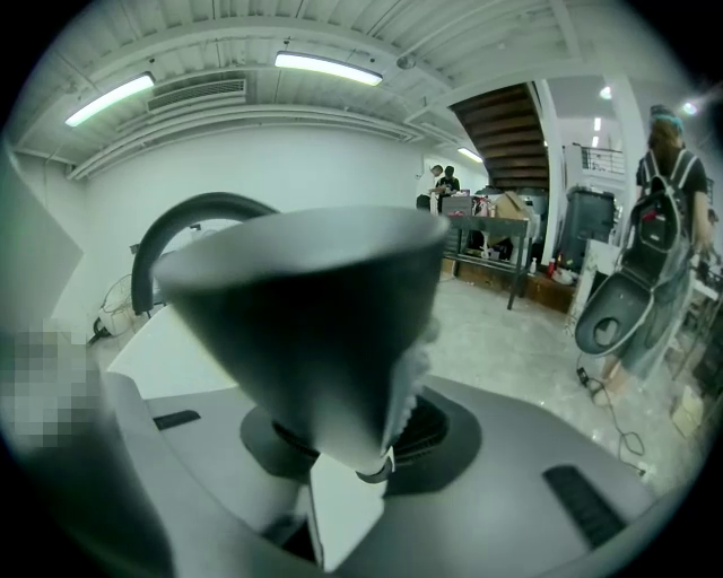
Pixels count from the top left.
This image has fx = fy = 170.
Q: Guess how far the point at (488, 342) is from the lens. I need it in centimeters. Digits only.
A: 101
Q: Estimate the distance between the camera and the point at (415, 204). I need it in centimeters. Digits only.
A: 348
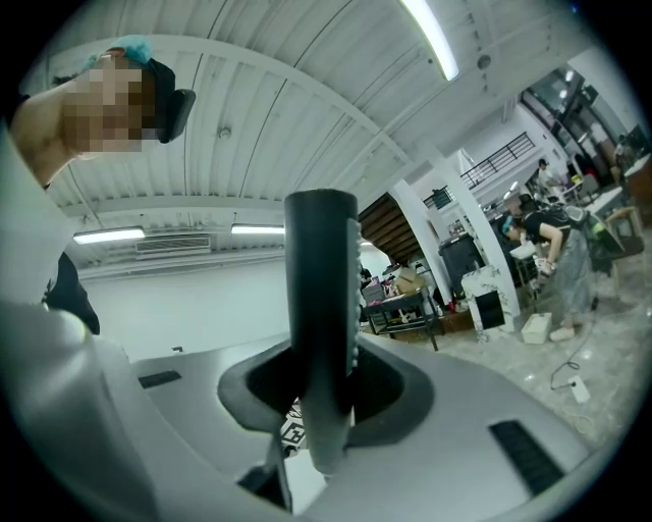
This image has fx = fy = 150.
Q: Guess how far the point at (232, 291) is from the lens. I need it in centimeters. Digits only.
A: 274
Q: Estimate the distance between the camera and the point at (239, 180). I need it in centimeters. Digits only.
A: 163
